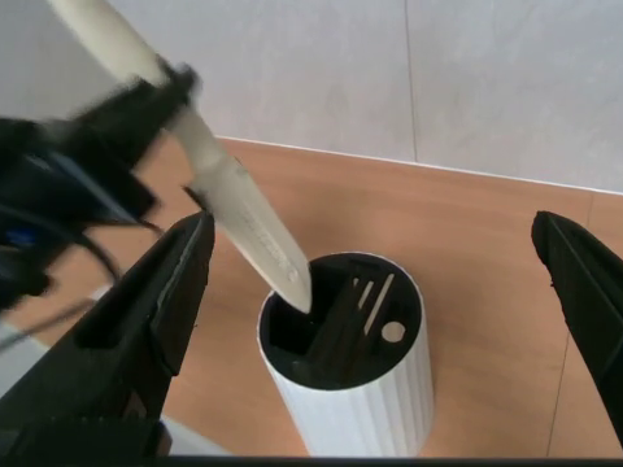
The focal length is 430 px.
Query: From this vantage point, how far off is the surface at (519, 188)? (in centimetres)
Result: Roughly 68.1 cm
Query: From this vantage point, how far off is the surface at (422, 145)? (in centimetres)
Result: Roughly 73.9 cm
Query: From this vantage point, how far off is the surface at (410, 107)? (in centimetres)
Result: Roughly 69.8 cm
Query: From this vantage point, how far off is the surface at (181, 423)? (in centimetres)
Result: Roughly 51.3 cm
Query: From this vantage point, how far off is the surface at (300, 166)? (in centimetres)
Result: Roughly 89.0 cm
